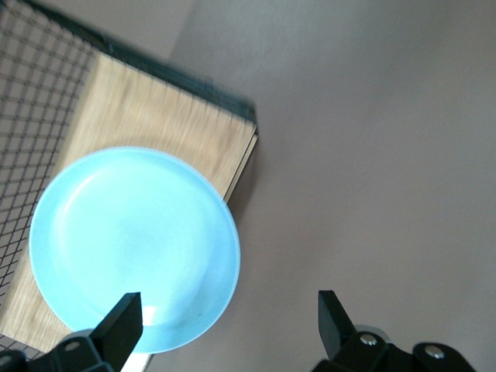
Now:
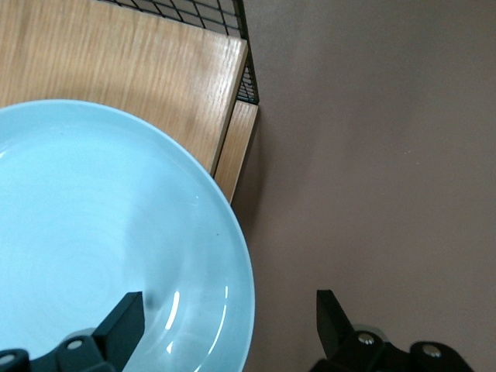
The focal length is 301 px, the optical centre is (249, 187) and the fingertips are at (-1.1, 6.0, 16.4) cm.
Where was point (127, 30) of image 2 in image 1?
[187, 107]
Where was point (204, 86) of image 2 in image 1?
[228, 148]
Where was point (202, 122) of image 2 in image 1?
[223, 168]
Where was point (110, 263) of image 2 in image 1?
[159, 239]
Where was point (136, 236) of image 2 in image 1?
[176, 228]
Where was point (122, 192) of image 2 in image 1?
[172, 201]
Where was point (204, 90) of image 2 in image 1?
[227, 150]
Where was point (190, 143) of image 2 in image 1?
[214, 179]
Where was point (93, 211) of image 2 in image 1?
[153, 209]
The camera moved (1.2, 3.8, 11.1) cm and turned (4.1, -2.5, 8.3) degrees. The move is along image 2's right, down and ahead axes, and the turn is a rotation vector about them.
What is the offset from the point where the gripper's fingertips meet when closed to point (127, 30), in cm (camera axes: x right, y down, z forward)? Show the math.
Same point in image 1: (187, 107)
Lens distortion: small
Without the rotation = (187, 107) rotated by (-4.1, 2.5, -8.3) degrees = (192, 139)
Parallax in y = 139 - 30 = 109 px
Pixels from centre = 139 - 187 = -48 px
Depth = (focal length * move down - pixels from centre * move ahead) / parallax = (301 * 3.8 - (-48) * 11.1) / 109 = (1143.8 - (-532.8)) / 109 = 1676.6 / 109 = 15.4 cm
Right of the camera ≈ -6.3 cm
Down from the camera ≈ -8.2 cm
Offset = (right, down, depth) - fingertips = (-6.3, -8.2, 15.4) - (-1.1, 6.0, 16.4) = (-5.2, -14.2, -1.0) cm
If I closed now, would that point be between the fingertips? no
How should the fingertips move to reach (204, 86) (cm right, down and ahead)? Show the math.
Same point in image 1: (228, 148)
Lens distortion: small
Without the rotation = (228, 148) rotated by (-4.1, 2.5, -8.3) degrees = (237, 172)
Parallax in y = 172 - 86 = 86 px
Pixels from centre = 172 - 187 = -15 px
Depth = (focal length * move down - pixels from centre * move ahead) / parallax = (301 * 3.8 - (-15) * 11.1) / 86 = (1143.8 - (-166.5)) / 86 = 1310.3 / 86 = 15.2 cm
Right of the camera = (x - centre x) * depth / focal length = (204 - 249) * 15.2 / 301 = -2.3 cm
Down from the camera = (y - centre y) * depth / focal length = (86 - 187) * 15.2 / 301 = -5.1 cm
Offset = (right, down, depth) - fingertips = (-2.3, -5.1, 15.2) - (-1.1, 6.0, 16.4) = (-1.2, -11.1, -1.2) cm
If I closed now, would that point be between the fingertips? no
